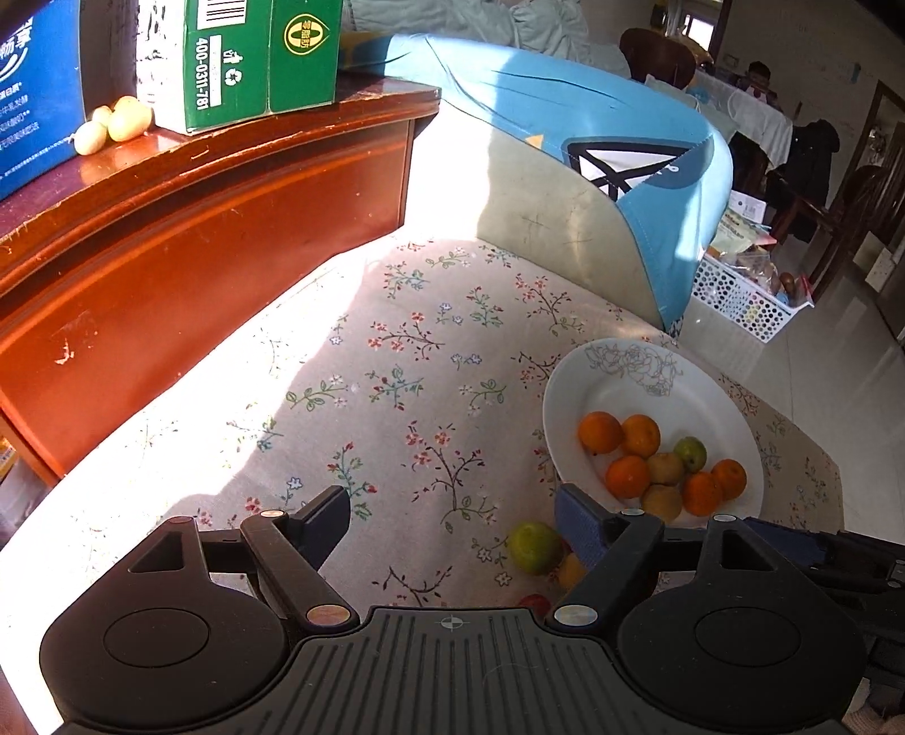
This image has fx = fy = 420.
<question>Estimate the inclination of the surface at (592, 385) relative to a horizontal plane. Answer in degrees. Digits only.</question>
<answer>15</answer>
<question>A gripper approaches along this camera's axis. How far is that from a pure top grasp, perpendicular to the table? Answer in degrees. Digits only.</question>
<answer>43</answer>
